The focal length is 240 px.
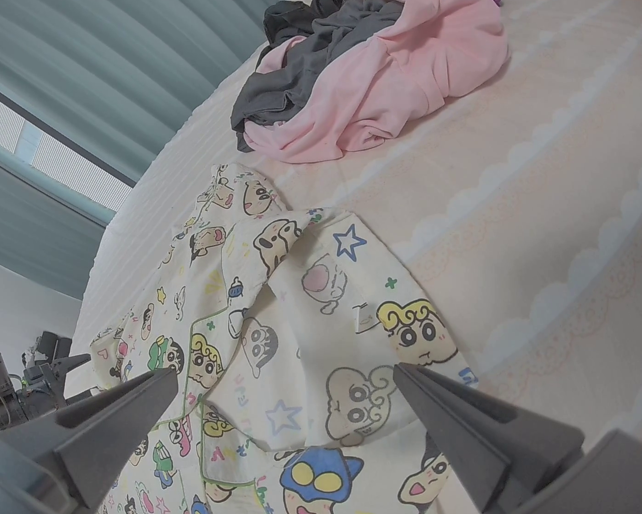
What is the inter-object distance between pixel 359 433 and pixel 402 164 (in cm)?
18.5

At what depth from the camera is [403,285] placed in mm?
141

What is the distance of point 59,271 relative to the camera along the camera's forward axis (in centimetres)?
135.5

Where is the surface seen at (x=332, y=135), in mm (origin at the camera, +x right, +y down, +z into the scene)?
(13, -114, 213)

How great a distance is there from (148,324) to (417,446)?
1.148ft

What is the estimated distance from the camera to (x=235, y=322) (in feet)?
0.616

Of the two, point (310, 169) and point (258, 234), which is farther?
point (310, 169)

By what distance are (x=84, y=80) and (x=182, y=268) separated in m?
1.518

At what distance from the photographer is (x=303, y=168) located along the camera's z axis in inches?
9.74

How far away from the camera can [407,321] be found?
0.131 metres

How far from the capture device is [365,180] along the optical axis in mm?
196

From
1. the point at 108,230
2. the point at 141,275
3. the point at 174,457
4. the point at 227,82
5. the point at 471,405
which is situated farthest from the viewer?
the point at 108,230

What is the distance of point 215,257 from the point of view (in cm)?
24.4

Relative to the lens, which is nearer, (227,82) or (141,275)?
(141,275)

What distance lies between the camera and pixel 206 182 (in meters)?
0.382

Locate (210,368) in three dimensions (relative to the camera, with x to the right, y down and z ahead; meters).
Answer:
(-0.096, 0.101, 0.187)

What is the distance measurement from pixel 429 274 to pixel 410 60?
178mm

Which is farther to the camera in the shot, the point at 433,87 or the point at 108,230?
the point at 108,230

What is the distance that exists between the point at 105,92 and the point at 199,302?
5.053 ft

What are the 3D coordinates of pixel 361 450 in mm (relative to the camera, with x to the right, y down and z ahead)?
(23, 92, 97)

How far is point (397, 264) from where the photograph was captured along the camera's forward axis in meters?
0.150

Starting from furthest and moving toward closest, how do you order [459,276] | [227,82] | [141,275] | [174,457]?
[227,82]
[141,275]
[174,457]
[459,276]

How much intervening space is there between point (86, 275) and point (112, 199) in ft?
3.047
